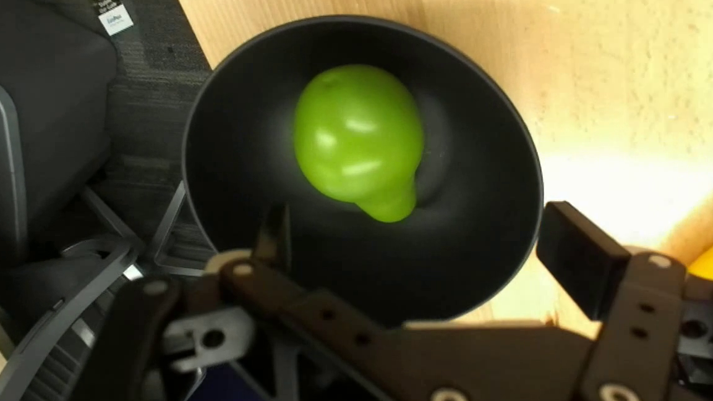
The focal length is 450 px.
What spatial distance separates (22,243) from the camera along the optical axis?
104.7cm

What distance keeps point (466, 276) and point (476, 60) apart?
4.54 inches

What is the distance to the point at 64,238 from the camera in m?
1.16

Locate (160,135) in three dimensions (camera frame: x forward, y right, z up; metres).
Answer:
(1.334, -0.585, 0.194)

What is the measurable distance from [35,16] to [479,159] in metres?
1.30

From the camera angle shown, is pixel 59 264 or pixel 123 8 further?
pixel 123 8

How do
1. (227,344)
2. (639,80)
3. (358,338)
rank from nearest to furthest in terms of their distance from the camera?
(358,338) → (227,344) → (639,80)

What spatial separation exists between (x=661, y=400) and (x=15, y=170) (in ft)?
3.75

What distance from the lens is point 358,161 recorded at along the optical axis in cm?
21.3

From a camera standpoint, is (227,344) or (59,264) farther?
(59,264)

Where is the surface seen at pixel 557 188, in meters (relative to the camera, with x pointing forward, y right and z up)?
(0.263, 0.116, 0.007)

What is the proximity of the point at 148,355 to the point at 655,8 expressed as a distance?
24.2 centimetres

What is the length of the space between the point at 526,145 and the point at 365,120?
7.0 cm

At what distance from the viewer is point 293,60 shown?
216 mm

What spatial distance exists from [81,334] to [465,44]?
1.05 meters

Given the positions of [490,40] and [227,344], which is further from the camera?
[490,40]

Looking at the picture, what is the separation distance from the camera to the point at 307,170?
224mm

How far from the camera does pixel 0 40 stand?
3.142 ft

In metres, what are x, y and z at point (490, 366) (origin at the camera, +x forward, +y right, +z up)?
(0.085, 0.025, -0.031)

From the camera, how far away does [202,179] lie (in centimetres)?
23.6

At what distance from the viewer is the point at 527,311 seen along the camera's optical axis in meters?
0.32

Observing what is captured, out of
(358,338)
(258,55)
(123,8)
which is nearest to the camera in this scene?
(358,338)

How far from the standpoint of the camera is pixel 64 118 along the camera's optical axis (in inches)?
41.71
